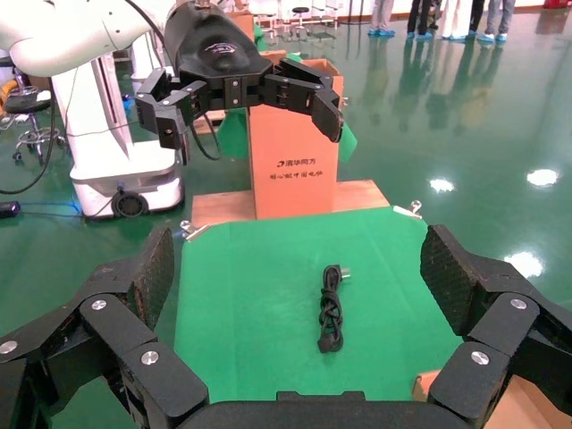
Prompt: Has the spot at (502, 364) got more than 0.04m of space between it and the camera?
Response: yes

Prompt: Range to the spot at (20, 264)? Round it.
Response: 1.7m

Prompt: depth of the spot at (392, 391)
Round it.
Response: 0.6m

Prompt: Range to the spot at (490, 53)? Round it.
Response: 4.1m

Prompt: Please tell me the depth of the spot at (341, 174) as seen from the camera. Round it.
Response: 2.1m

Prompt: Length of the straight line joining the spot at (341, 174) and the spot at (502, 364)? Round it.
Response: 2.1m

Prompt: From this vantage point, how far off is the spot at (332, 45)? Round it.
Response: 4.5m

